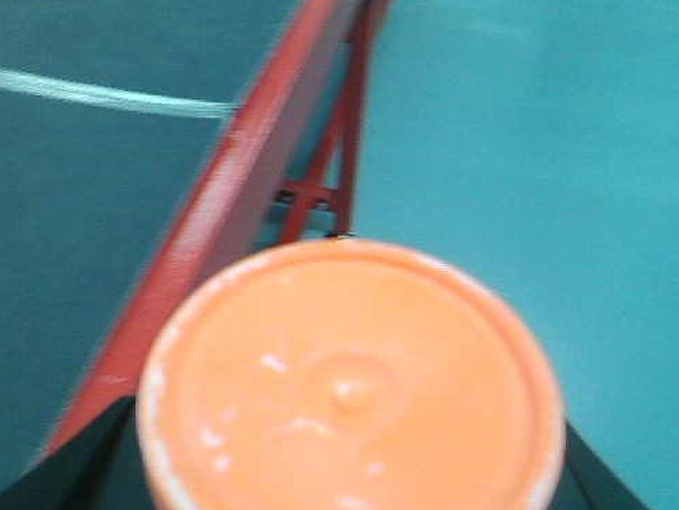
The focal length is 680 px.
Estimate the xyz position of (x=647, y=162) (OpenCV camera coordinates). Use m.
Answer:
(0.960, -0.289, 2.154)

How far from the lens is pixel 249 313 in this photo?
9.3 cm

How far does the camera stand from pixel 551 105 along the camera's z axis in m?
2.343

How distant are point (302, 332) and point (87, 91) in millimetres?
627

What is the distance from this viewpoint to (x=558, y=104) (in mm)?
2351

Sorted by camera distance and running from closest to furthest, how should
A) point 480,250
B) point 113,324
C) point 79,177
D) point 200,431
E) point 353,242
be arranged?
point 200,431 < point 353,242 < point 113,324 < point 79,177 < point 480,250

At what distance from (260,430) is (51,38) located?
75.6 cm

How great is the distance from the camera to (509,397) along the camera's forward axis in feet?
0.287

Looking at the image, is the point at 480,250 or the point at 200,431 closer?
the point at 200,431

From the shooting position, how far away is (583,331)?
1618 mm

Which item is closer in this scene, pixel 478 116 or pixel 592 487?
pixel 592 487

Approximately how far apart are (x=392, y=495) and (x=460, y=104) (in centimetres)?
235.0

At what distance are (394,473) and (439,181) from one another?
2.000 metres

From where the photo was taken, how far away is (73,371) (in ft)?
1.296

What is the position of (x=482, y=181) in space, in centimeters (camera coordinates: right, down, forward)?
(42.5, -21.8, 203.4)

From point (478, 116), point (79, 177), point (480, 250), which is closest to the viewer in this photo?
point (79, 177)

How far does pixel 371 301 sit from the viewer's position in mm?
95

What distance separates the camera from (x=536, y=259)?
1731 millimetres

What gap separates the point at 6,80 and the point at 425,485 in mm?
701

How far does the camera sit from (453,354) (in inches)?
3.59

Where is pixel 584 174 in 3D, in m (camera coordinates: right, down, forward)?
(0.733, -0.241, 2.062)
